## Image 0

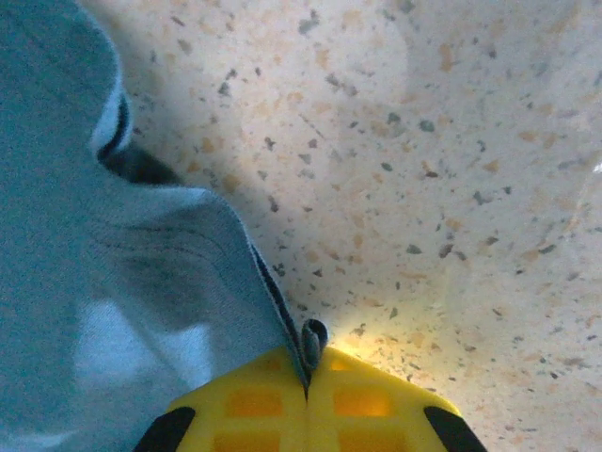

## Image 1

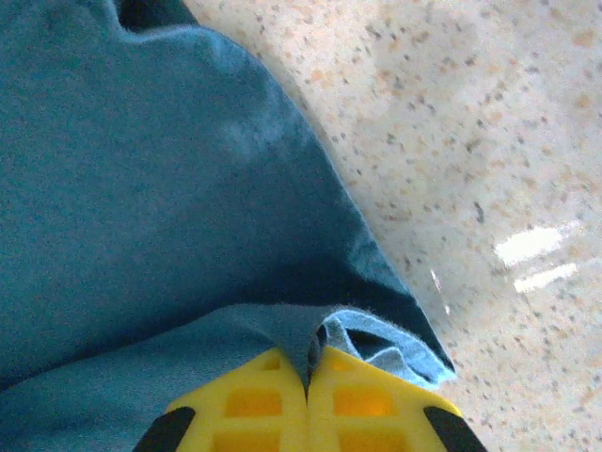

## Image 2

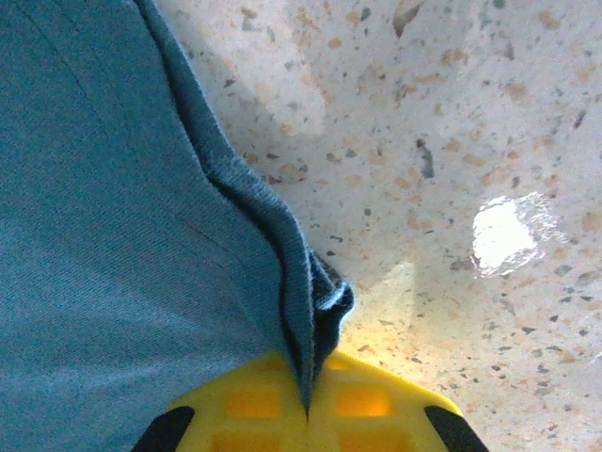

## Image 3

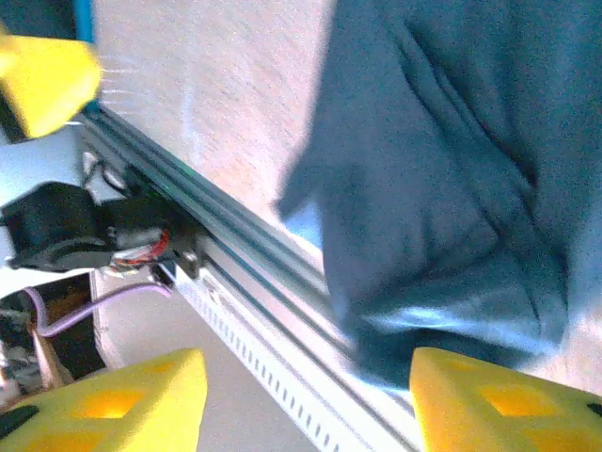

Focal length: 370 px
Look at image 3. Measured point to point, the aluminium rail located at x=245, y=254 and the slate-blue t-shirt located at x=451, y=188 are 22 cm apart.
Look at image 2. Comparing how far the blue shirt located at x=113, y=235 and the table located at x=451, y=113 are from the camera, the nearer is the table.
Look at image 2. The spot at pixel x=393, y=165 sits 7 cm from the camera.
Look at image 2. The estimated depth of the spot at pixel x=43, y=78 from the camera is 7 cm.
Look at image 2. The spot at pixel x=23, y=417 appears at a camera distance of 13 cm.
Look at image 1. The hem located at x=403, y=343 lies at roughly 14 cm from the camera.
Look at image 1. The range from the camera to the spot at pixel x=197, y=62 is 13 cm.
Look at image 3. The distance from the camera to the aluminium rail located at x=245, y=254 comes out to 35 cm.
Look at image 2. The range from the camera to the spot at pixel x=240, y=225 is 8 cm.
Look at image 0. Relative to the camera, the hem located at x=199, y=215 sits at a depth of 8 cm.
